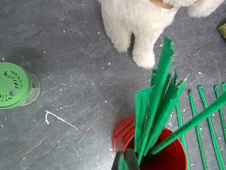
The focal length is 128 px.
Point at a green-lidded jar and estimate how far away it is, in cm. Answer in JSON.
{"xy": [6, 85], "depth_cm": 19.7}
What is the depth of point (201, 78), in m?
0.329
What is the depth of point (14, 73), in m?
0.201
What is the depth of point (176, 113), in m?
0.304
